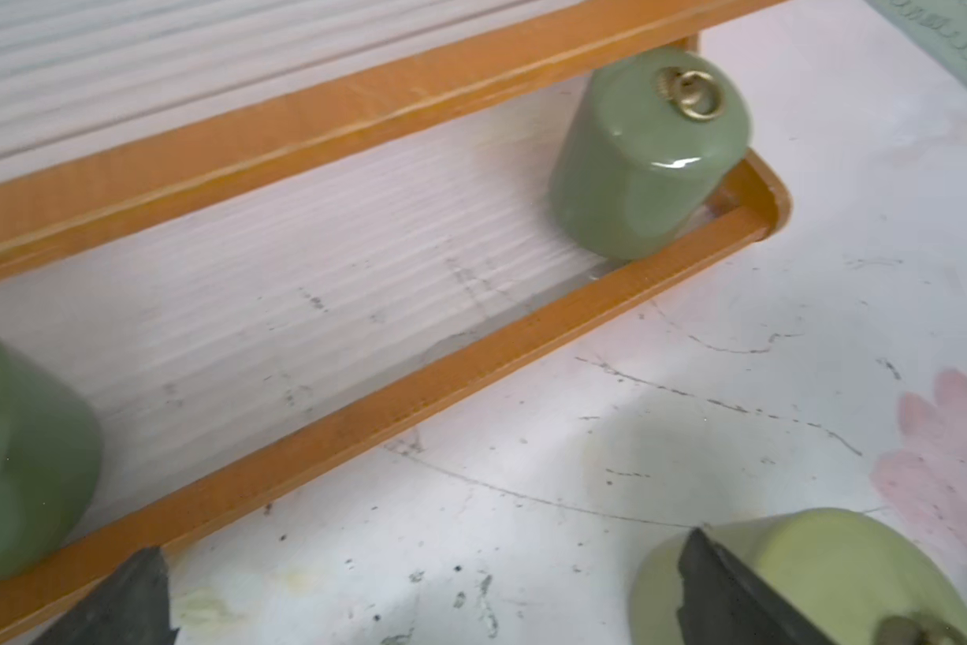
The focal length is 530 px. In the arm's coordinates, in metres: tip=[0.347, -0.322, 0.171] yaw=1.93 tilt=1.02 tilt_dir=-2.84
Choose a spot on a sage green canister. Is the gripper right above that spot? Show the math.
Sage green canister: pixel (656, 140)
Going straight down, the gripper lands at: (396, 606)
Error right in the picture ≈ 0.102 m
Error up in the picture ≈ 0.156 m
Picture right, in the arm's axes = (cos(yaw), sin(yaw)) = (cos(1.93), sin(1.93)) = (-0.352, 0.936)
Picture up, in the arm's axes = (-sin(yaw), cos(yaw)) = (-0.936, -0.352)
Move = error right · picture right + error up · picture up = 0.102 · (-0.352, 0.936) + 0.156 · (-0.936, -0.352) = (-0.182, 0.041) m
Target = tip + move = (0.347, -0.322) + (-0.182, 0.041) = (0.165, -0.281) m
Length of the move = √((-0.182)² + 0.041²) = 0.187 m
Lined up (within 0.02 m)? 0.187 ≥ 0.02, so no
